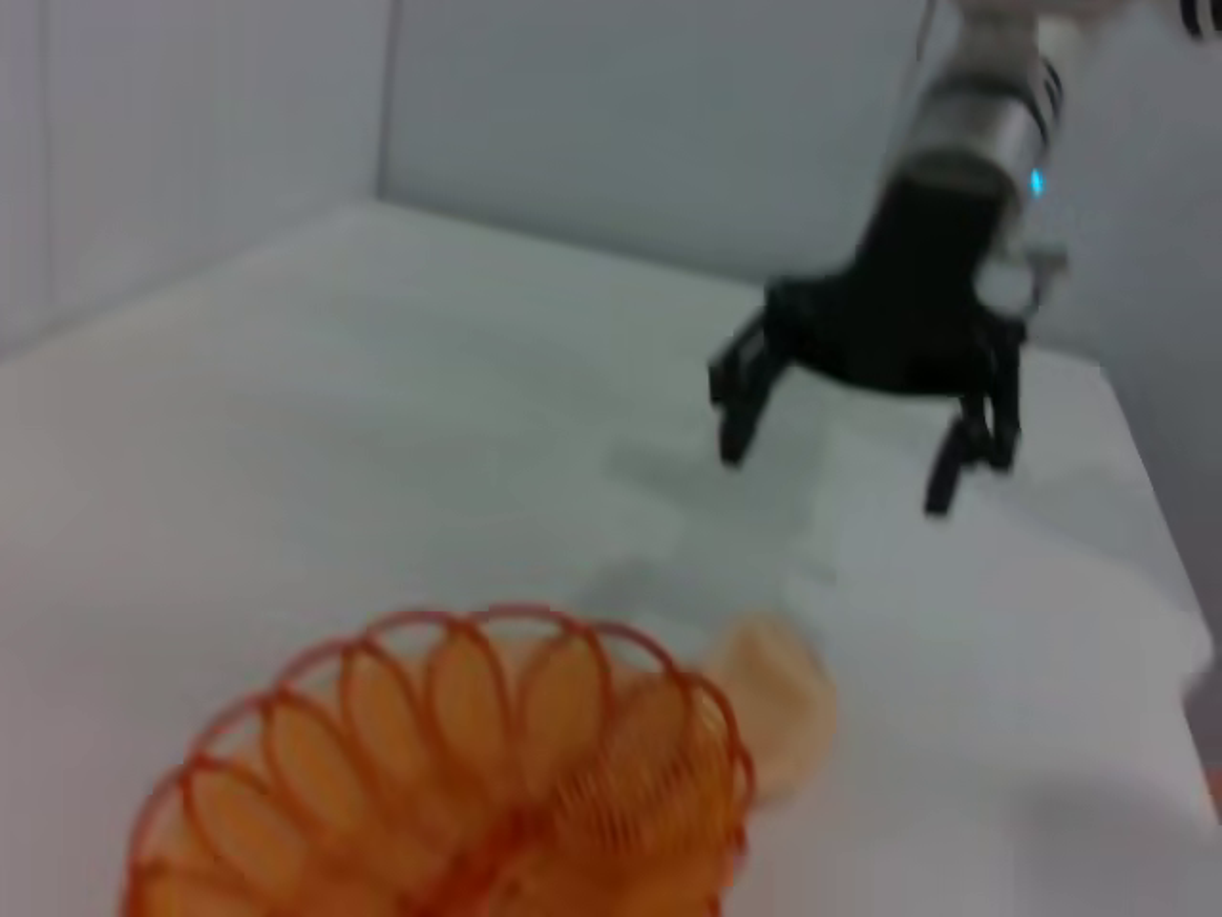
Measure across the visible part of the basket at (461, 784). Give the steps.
Real size ≈ 15.7 cm
Edge pixels: (184, 761), (751, 761)
Size in the image = 751 − 184 = 567 px
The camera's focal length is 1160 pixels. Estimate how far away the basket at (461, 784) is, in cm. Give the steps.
Distance = focal length × real size / size in the image = 1160 × 15.7 / 567 = 32.1 cm
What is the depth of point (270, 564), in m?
0.459
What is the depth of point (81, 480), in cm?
49.2
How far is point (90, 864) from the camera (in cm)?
31.8
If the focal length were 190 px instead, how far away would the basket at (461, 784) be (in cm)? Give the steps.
Distance = focal length × real size / size in the image = 190 × 15.7 / 567 = 5.3 cm
